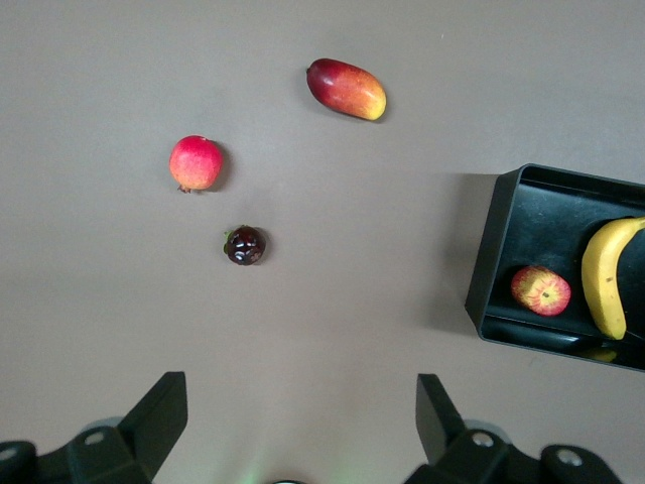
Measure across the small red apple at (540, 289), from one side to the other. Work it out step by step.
Real size ≈ 6.3 cm
Opposite edges: (531, 310), (550, 270)
Size in the image = sqrt((550 - 531)^2 + (310 - 270)^2) = 44 px
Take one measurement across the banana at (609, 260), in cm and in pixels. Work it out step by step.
Real size ≈ 16.5 cm
Opposite edges: (598, 327), (617, 218)
Size in the image = sqrt((617 - 598)^2 + (327 - 218)^2) = 111 px
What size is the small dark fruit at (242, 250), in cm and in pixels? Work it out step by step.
Real size ≈ 6.0 cm
Opposite edges: (238, 264), (251, 227)
Size in the image = sqrt((251 - 238)^2 + (264 - 227)^2) = 39 px
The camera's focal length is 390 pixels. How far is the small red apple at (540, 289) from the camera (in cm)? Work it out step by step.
Distance from the camera = focal length * real size / size in the image = 390 * 6.3 / 44 = 55.8 cm
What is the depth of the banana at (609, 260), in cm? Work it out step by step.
Distance from the camera = focal length * real size / size in the image = 390 * 16.5 / 111 = 58.0 cm
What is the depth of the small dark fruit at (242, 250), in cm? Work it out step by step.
Distance from the camera = focal length * real size / size in the image = 390 * 6.0 / 39 = 60.0 cm
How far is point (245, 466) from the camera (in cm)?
70.1
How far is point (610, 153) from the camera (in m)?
0.58
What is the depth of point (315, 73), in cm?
54.3
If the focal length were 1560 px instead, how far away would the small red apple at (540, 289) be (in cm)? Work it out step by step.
Distance from the camera = focal length * real size / size in the image = 1560 * 6.3 / 44 = 223.4 cm
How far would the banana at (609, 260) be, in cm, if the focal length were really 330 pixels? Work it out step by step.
Distance from the camera = focal length * real size / size in the image = 330 * 16.5 / 111 = 49.1 cm
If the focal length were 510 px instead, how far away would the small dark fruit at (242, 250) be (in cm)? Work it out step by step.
Distance from the camera = focal length * real size / size in the image = 510 * 6.0 / 39 = 78.5 cm
